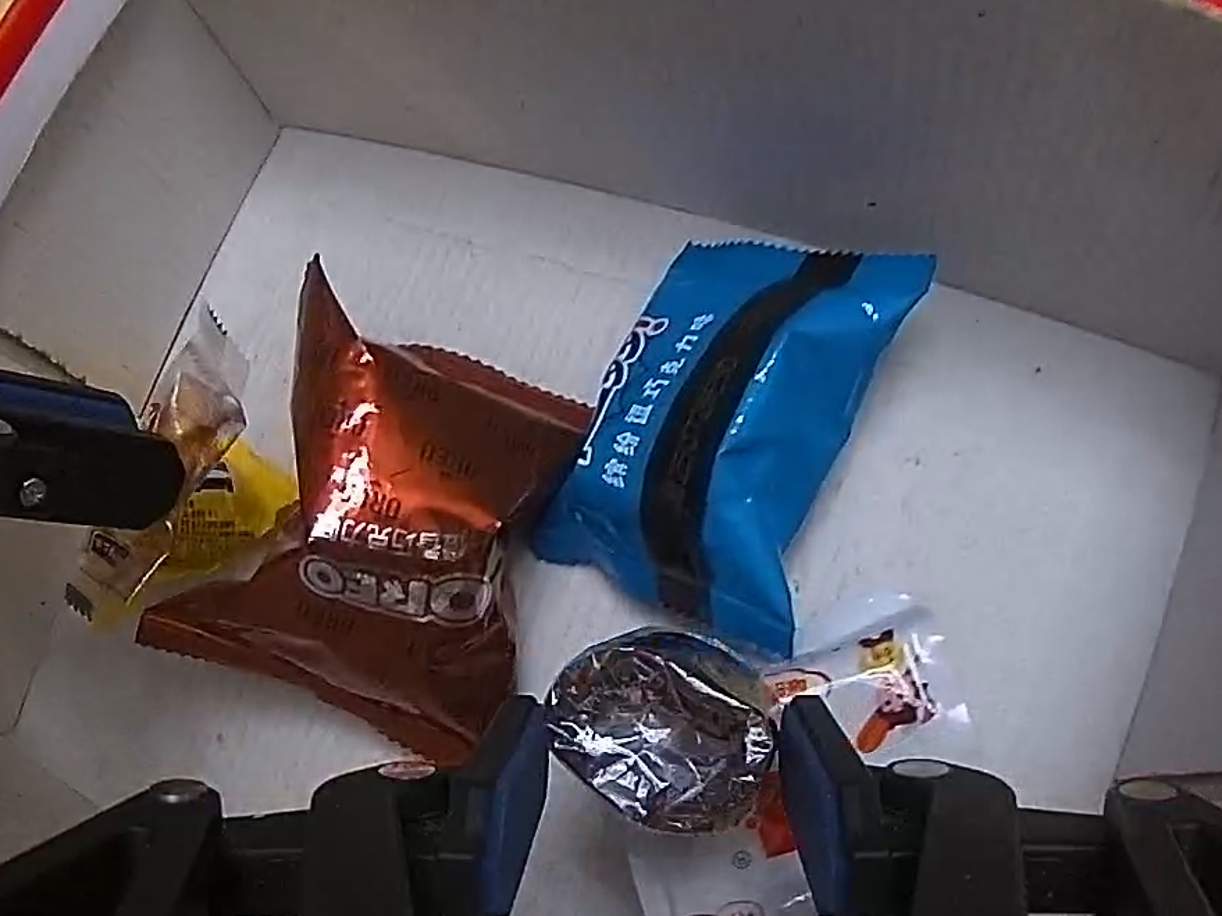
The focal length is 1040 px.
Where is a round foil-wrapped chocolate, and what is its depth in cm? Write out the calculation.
Position in the image: (658, 730)
Edges: (579, 655), (757, 797)
Apparent size = √((757 - 579)² + (797 - 655)²) = 228 px
True size ≈ 3.1 cm
Depth = focal length · true size / apparent size = 1040 · 3.1 / 228 = 14.1 cm
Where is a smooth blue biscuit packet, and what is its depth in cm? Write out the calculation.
Position in the image: (729, 437)
Edges: (603, 370), (840, 458)
Apparent size = √((840 - 603)² + (458 - 370)²) = 253 px
True size ≈ 5.3 cm
Depth = focal length · true size / apparent size = 1040 · 5.3 / 253 = 21.8 cm
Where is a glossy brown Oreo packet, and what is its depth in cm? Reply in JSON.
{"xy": [383, 549], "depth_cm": 19.2}
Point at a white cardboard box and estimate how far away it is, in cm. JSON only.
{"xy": [702, 7], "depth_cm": 18.3}
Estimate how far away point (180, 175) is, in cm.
25.6
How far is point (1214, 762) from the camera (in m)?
0.149
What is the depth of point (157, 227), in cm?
25.5
